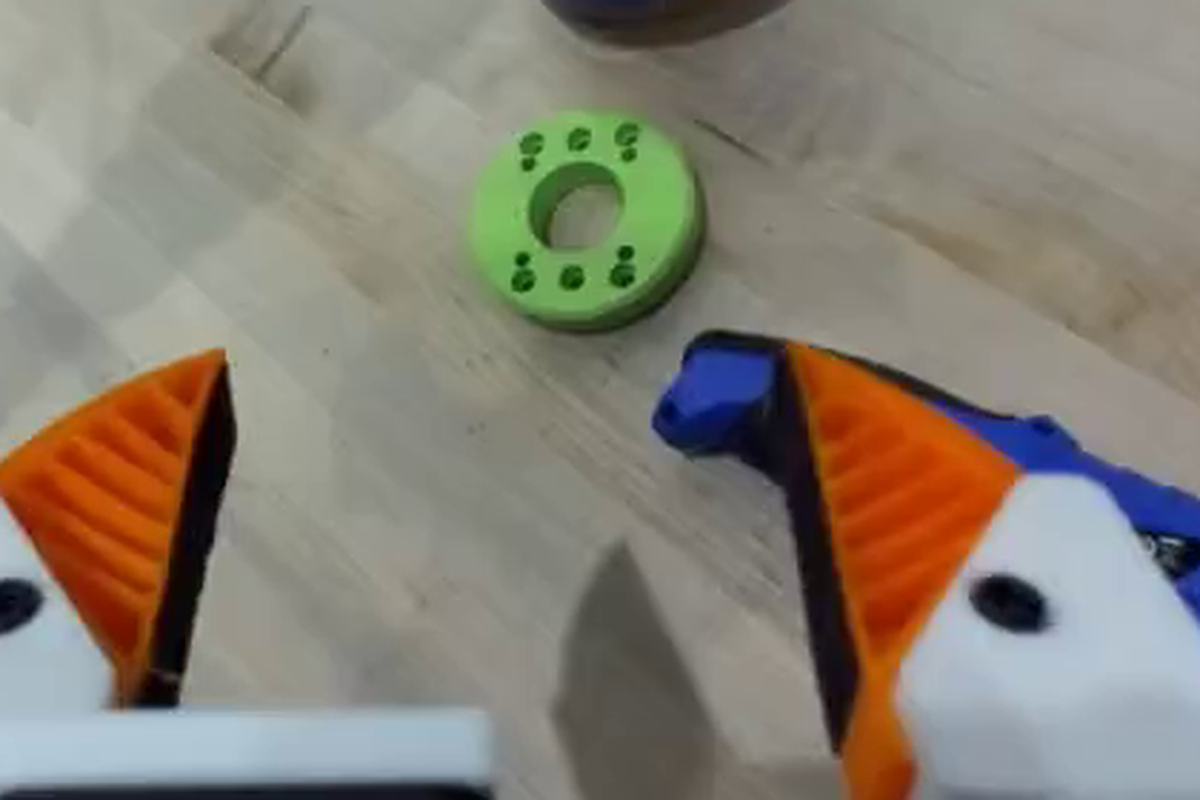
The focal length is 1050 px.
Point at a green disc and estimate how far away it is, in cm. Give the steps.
Pixel: (584, 290)
Opposite edges: (472, 221), (701, 221)
Size in pixels = 701 - 472 = 229 px
Physical size ~ 8.8 cm
Depth = focal length * physical size / size in pixels = 1050 * 8.8 / 229 = 40.3 cm
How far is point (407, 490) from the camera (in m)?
0.406
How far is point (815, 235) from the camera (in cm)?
37.9
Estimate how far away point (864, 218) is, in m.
0.374
